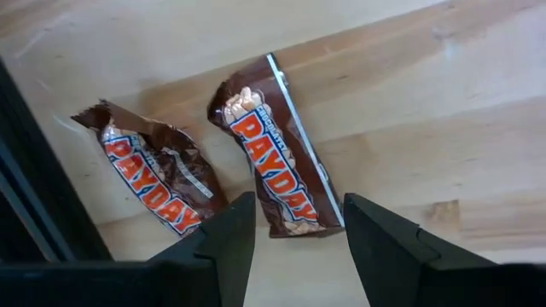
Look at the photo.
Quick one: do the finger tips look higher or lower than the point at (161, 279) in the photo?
higher
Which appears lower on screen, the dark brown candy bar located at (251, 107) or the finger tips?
the finger tips
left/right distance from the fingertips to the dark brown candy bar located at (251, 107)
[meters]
left: 0.020
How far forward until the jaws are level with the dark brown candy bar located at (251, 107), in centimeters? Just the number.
2.1
